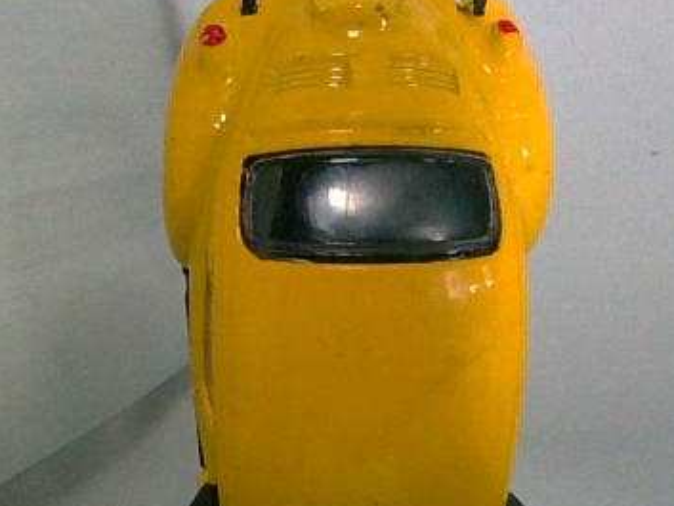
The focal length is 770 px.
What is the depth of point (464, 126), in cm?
7.9
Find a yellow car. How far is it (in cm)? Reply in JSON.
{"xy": [358, 140], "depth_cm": 7.8}
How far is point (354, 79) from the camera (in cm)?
8.0
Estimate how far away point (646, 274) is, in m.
0.18
